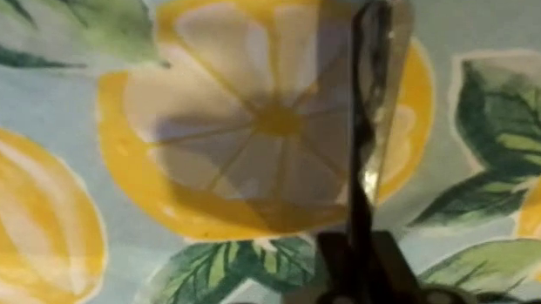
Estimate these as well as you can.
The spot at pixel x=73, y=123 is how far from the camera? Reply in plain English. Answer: The range from the camera to the spot at pixel x=73, y=123 is 13.8 cm.
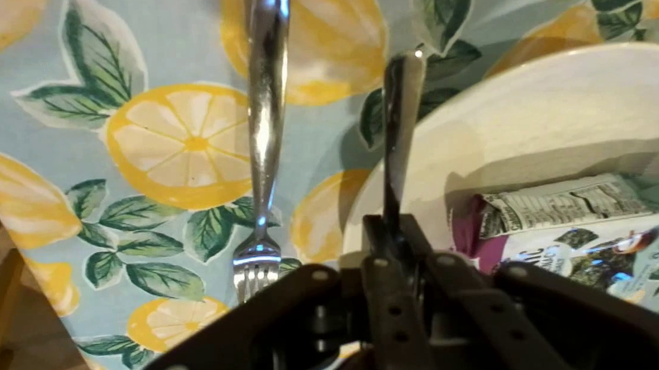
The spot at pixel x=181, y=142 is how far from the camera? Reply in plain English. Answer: The range from the camera to the spot at pixel x=181, y=142 is 20.7 cm.
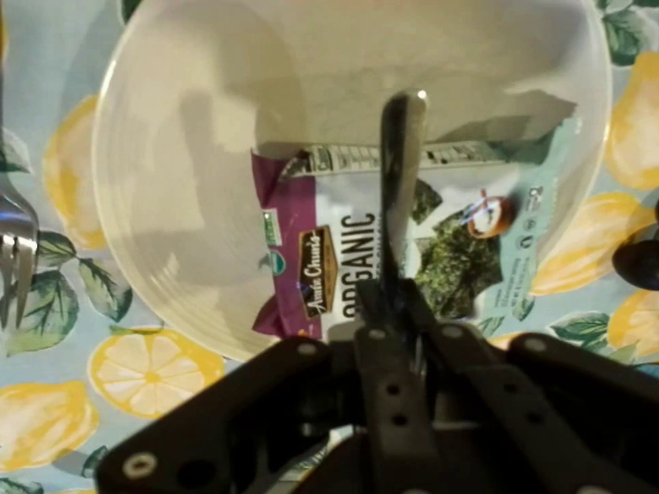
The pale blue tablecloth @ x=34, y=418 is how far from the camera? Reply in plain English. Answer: The range from the camera to the pale blue tablecloth @ x=34, y=418 is 28.8 cm.
